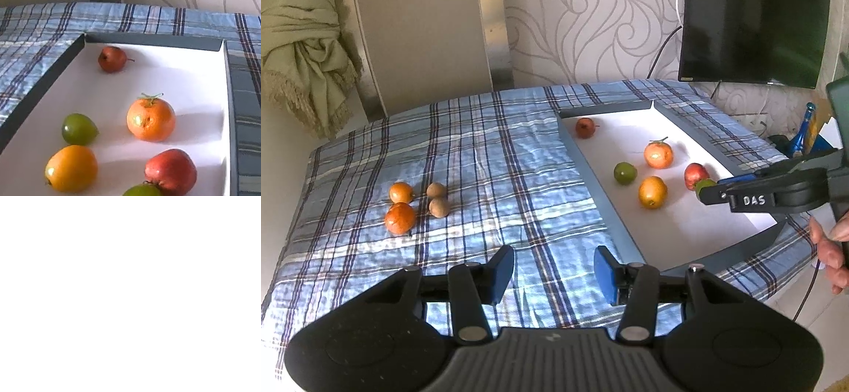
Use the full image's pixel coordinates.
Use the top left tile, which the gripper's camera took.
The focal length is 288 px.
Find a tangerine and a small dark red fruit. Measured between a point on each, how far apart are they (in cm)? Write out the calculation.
Tangerine: pixel (150, 120), depth ≈ 22.6 cm
Small dark red fruit: pixel (112, 59), depth ≈ 32.3 cm
Difference in the image plane ≈ 8.6 cm
Depth difference = 32.3 - 22.6 = 9.7 cm
Straight-line distance = √(difference in the image plane² + depth difference²) = √(8.6² + 9.7²) = 13.0 cm
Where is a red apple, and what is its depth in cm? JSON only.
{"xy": [172, 172], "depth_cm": 18.4}
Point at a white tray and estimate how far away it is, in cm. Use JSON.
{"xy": [204, 61], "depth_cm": 31.9}
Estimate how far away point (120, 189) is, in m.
0.21
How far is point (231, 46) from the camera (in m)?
0.38
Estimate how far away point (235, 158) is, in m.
0.19
